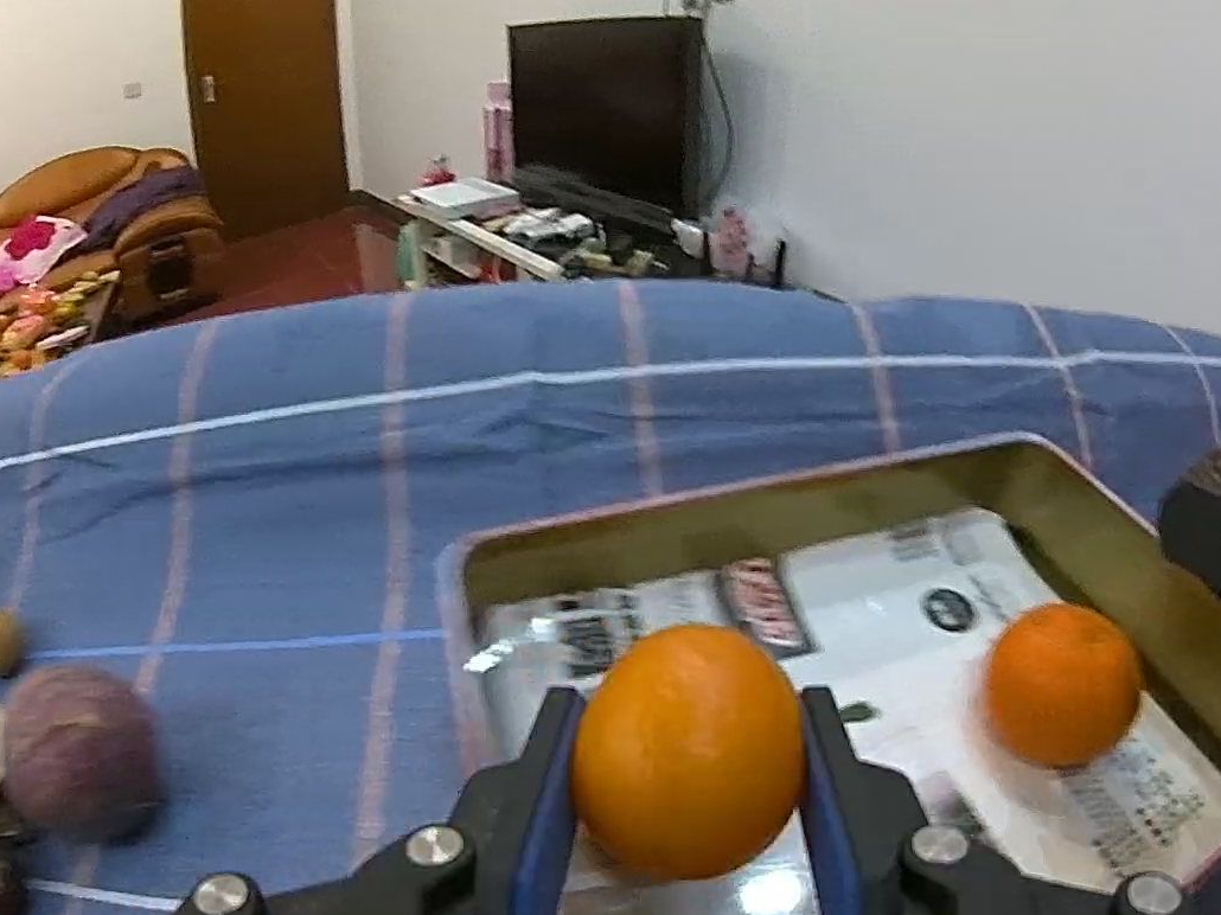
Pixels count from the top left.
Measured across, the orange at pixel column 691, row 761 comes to 3.3 cm.
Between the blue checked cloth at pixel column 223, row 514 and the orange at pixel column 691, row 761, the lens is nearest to the orange.
